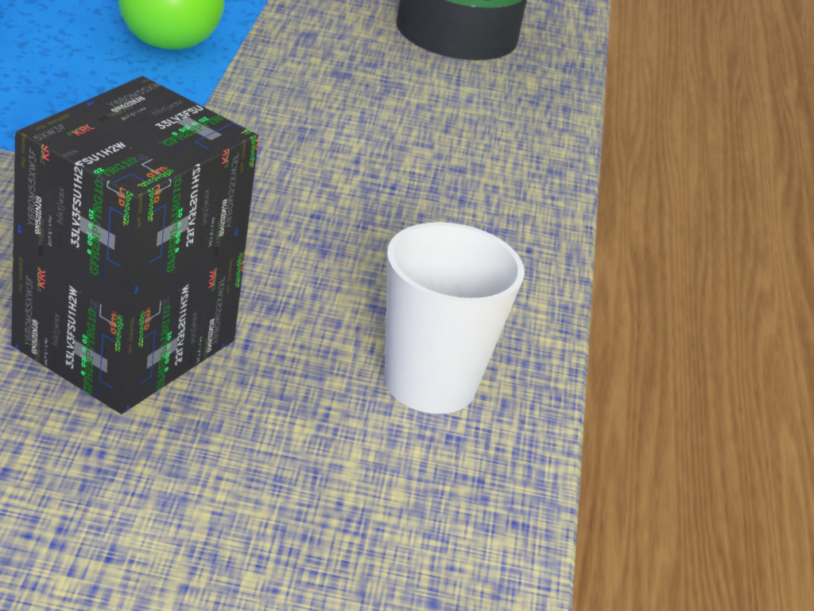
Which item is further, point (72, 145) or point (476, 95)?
point (476, 95)

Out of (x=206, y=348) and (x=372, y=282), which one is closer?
(x=206, y=348)

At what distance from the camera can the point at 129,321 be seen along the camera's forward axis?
711 millimetres

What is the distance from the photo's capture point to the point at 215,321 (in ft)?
2.54

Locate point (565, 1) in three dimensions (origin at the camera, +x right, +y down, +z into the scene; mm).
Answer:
(120, -229, 1203)

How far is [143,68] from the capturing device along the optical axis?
101.3 cm

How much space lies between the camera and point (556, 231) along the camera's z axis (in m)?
0.93

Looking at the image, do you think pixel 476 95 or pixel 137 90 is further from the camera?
pixel 476 95

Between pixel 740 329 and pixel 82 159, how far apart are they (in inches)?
71.92

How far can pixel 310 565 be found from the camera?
2.237 ft

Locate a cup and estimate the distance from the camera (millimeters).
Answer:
(443, 327), 739 millimeters

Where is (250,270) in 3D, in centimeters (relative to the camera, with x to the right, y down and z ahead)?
(-8.4, -1.9, 85.2)

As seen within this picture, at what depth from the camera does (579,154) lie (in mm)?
1013

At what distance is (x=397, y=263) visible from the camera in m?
0.77

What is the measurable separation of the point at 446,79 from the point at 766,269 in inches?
62.25

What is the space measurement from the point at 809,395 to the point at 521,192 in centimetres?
143.3

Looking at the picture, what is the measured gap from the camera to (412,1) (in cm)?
109.3

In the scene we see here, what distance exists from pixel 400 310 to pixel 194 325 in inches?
3.90
